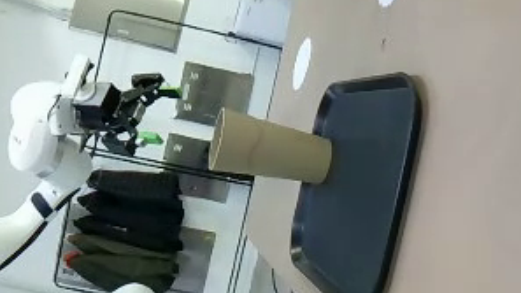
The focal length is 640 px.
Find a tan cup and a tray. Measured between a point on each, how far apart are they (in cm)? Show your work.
Tan cup: at (271, 146), depth: about 83.8 cm
Tray: at (363, 183), depth: about 72.3 cm
Gap across the image: about 11.1 cm
Depth gap = 83.8 - 72.3 = 11.5 cm
Total distance = sqrt(gap across the image^2 + depth gap^2) = sqrt(11.1^2 + 11.5^2) = 16.0 cm
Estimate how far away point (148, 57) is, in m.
4.49
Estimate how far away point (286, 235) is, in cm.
100.4
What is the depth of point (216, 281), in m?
4.68
